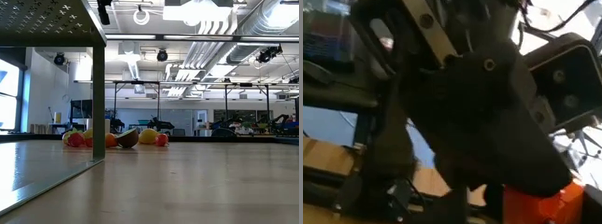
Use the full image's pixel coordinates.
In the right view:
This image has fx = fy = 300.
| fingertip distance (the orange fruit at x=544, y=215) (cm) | 1.3 |
